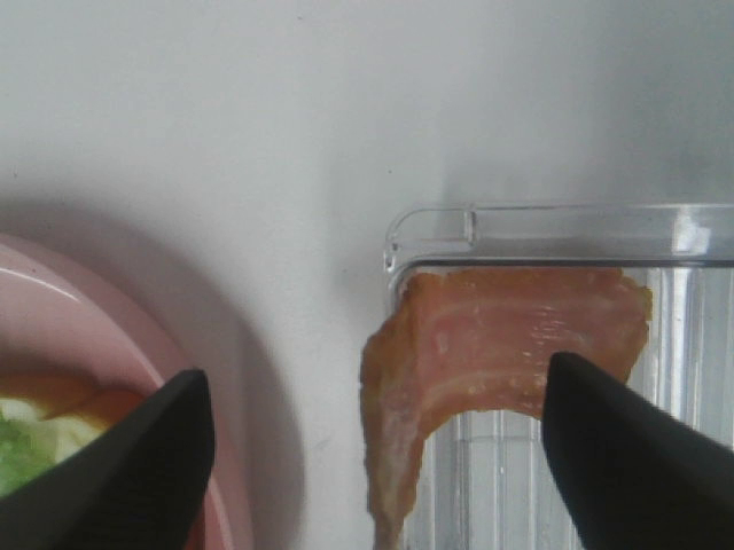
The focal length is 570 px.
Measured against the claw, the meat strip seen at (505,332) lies right.
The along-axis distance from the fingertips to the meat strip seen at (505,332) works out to 2.0 inches.
